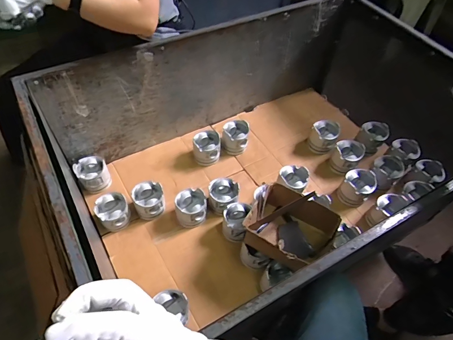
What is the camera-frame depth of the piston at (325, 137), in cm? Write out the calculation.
Edges: (323, 119), (323, 153)
Physical size parallel to the image plane ≈ 11.8 cm
Size in the image = 153 - 119 = 34 px
Focal length ≈ 320 px
Depth = focal length · physical size / size in the image = 320 · 11.8 / 34 = 111.1 cm
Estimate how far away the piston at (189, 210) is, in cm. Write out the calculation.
Edges: (190, 188), (190, 228)
Physical size parallel to the image plane ≈ 11.9 cm
Size in the image = 228 - 188 = 40 px
Depth = focal length · physical size / size in the image = 320 · 11.9 / 40 = 95.2 cm
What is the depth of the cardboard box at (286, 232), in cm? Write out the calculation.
Edges: (253, 204), (329, 245)
Physical size parallel to the image plane ≈ 22.5 cm
Size in the image = √((329 - 253)² + (245 - 204)²) = 86 px
Depth = focal length · physical size / size in the image = 320 · 22.5 / 86 = 83.7 cm
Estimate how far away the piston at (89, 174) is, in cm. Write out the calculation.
Edges: (83, 157), (100, 192)
Physical size parallel to the image plane ≈ 12.3 cm
Size in the image = √((100 - 83)² + (192 - 157)²) = 39 px
Depth = focal length · physical size / size in the image = 320 · 12.3 / 39 = 100.9 cm
